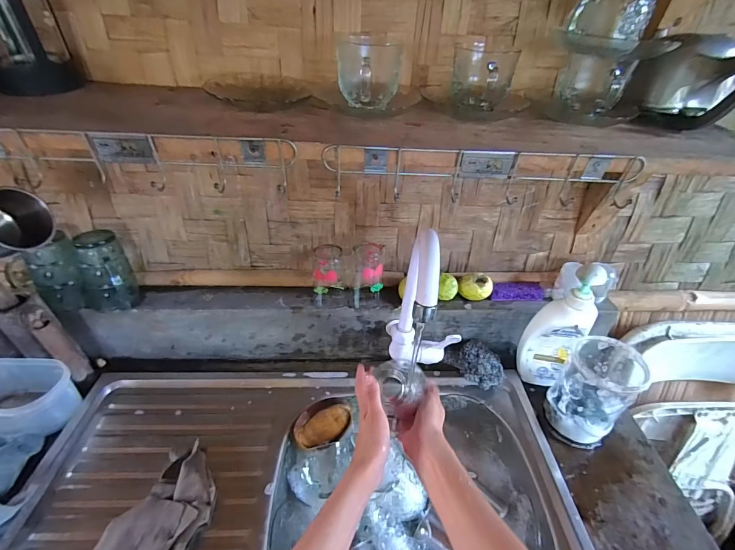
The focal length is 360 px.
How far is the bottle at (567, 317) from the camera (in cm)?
58.8
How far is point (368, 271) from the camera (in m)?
0.604
